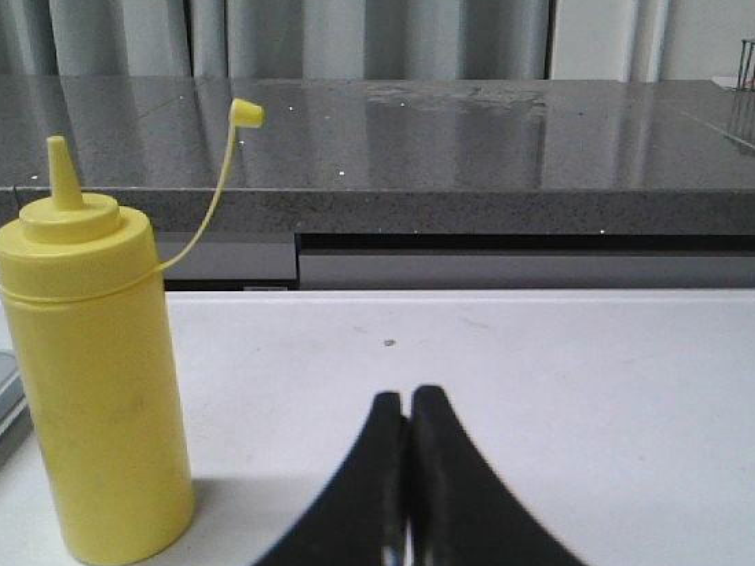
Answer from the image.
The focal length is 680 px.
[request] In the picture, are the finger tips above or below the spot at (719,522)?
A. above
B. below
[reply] A
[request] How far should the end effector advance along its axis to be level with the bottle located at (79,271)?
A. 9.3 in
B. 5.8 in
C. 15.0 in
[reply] B
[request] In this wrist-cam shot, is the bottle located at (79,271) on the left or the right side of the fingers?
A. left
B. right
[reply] A
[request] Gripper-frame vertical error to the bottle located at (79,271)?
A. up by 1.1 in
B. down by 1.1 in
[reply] B
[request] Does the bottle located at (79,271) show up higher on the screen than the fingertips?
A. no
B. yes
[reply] B
